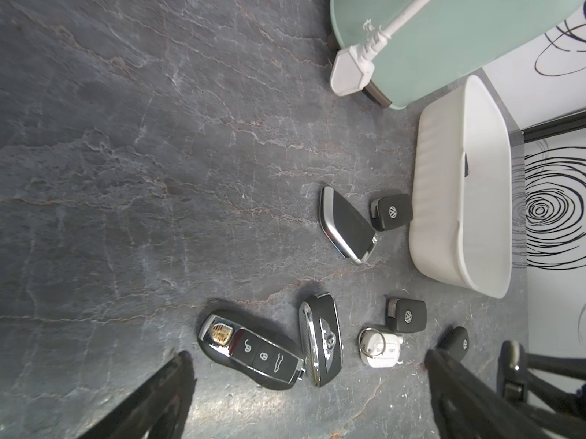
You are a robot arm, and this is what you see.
**Question:** Which is closest to the camera between the point at 370,292 and the point at 490,19? Reply in plain English.
**Answer:** Pretty sure it's the point at 490,19.

**Question:** Which is closest to the camera between the point at 418,142 and the point at 508,34? Reply in plain English.
**Answer:** Pretty sure it's the point at 508,34.

**Question:** Which is closest to the camera between the point at 48,355 and the point at 375,294? Reply in plain English.
**Answer:** Pretty sure it's the point at 48,355.

**Question:** For the log: distance between the point at 60,404 and the point at 490,19? Reply in plain English.
**Answer:** It's about 331 mm.

**Question:** Camera distance of the point at 60,404? Reply in plain English.
**Answer:** It's about 123 mm away.

**Question:** Measure the point at 370,292 to the point at 375,294, straight line. Reply in plain English.
**Answer:** That's roughly 9 mm.

